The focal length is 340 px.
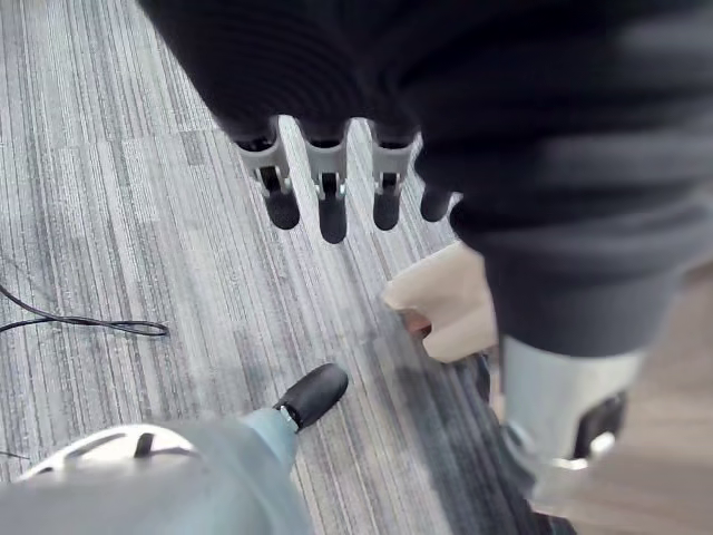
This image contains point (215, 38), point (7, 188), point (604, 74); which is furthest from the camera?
point (7, 188)

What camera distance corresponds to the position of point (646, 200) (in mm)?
47

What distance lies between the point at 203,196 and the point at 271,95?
0.615 m

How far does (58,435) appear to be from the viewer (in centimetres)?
45.2

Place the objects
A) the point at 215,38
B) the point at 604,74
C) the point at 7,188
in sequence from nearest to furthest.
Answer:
the point at 604,74
the point at 215,38
the point at 7,188

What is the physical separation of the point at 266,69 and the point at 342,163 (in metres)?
0.084

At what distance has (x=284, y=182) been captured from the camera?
14.4 cm

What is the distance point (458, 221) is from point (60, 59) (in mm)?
892

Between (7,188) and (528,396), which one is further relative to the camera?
(7,188)

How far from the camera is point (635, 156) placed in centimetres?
4.3

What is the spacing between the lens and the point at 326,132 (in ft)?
0.388

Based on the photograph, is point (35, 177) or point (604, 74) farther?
point (35, 177)

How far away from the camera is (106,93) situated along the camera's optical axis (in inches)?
24.41

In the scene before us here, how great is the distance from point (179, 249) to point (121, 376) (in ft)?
0.700

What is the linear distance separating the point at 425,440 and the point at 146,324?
50.2 centimetres

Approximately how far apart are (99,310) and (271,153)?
21.59 inches

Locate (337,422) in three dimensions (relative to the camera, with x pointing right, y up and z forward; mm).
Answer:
(-51, -246, 566)

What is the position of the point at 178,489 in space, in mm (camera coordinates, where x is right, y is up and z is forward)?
(-98, -110, 174)

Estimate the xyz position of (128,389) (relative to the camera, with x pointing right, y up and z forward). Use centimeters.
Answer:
(-34.9, -16.5, 49.2)

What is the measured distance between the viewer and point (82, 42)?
2.085 ft

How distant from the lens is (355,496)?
21.35 inches

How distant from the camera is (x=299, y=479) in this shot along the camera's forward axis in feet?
1.724
